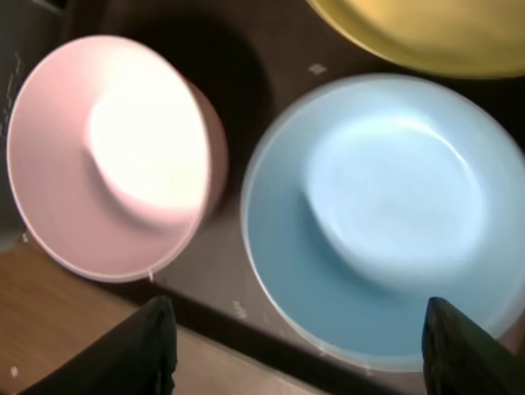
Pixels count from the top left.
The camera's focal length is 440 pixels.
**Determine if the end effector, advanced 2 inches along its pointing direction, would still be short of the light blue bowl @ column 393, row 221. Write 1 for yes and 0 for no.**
1

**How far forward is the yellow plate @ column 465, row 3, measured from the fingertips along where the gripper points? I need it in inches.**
About 5.9 inches

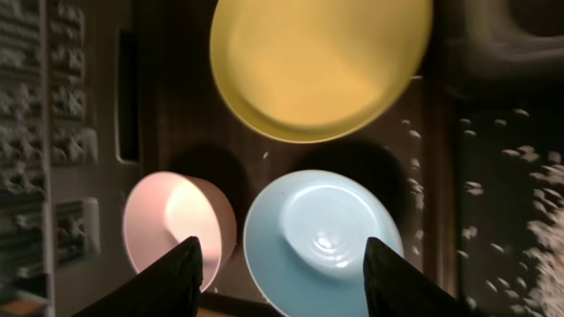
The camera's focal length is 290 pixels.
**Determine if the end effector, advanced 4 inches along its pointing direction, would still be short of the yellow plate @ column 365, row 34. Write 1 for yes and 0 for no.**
1

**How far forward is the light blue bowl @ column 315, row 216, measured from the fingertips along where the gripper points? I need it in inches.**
About 5.4 inches

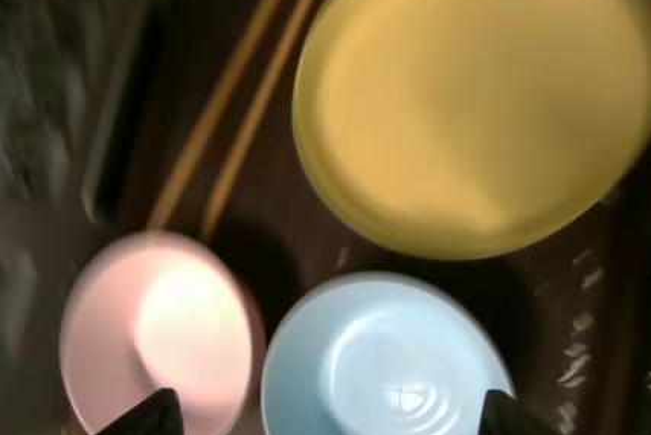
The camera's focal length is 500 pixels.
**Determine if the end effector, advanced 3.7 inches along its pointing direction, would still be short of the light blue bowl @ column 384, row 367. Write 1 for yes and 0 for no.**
1

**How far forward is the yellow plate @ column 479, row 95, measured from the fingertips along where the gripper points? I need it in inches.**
About 8.6 inches

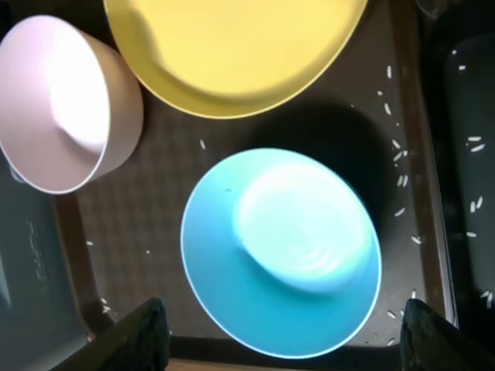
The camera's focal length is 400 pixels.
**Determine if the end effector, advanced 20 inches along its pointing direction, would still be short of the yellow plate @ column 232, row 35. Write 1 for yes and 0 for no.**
0

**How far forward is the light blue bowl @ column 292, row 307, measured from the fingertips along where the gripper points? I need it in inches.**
About 5.1 inches

